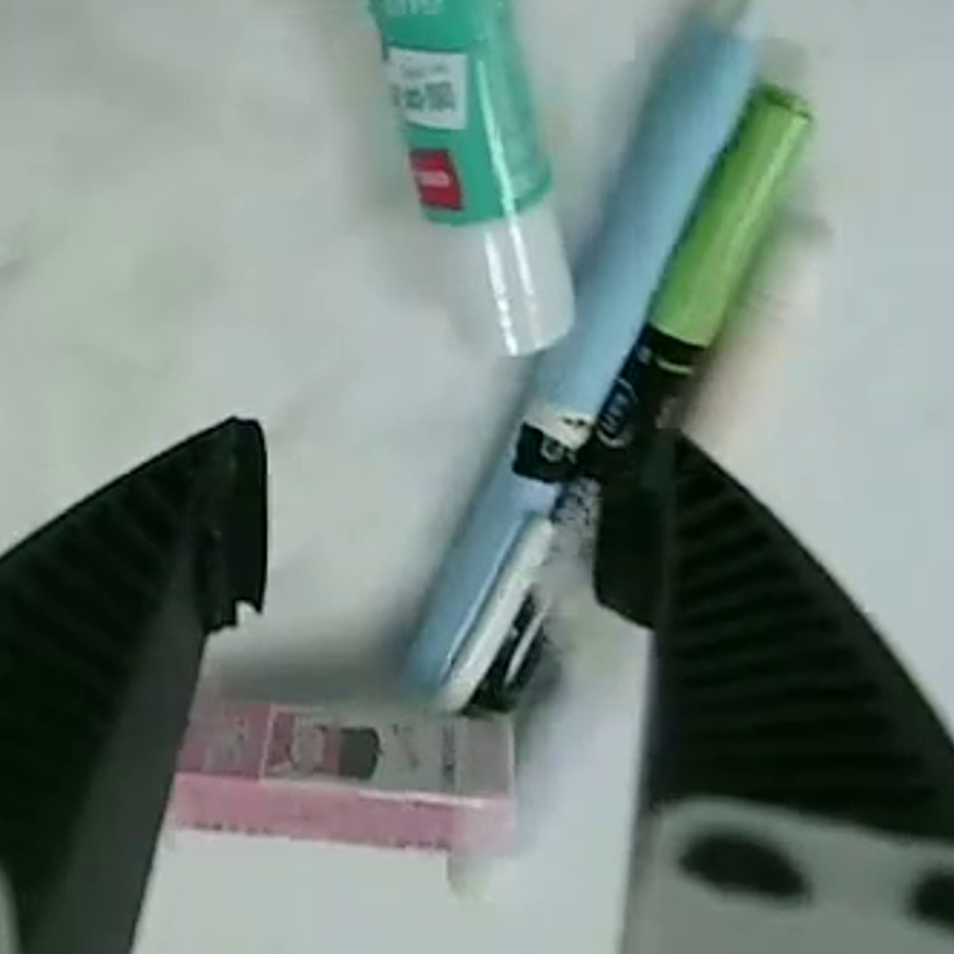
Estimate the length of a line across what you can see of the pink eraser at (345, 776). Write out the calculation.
Real span ≈ 2.1 cm
Edges: (341, 841), (350, 715)
Span in the image = √((350 - 341)² + (841 - 715)²) = 126 px
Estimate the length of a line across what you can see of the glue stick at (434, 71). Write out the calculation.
Real span ≈ 1.9 cm
Edges: (389, 81), (518, 53)
Span in the image = √((518 - 389)² + (81 - 53)²) = 132 px
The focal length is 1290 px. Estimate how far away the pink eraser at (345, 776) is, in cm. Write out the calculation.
Depth = focal length × real span / span in the image = 1290 × 2.1 / 126 = 21.5 cm
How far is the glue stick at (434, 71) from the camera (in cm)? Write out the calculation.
Depth = focal length × real span / span in the image = 1290 × 1.9 / 132 = 18.6 cm
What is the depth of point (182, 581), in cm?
11.6
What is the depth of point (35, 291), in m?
0.200
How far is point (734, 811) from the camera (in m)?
0.081
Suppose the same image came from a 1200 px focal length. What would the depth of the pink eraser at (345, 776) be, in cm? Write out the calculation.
Depth = focal length × real span / span in the image = 1200 × 2.1 / 126 = 20.0 cm
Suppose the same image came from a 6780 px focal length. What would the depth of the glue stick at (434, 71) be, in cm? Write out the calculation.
Depth = focal length × real span / span in the image = 6780 × 1.9 / 132 = 97.6 cm
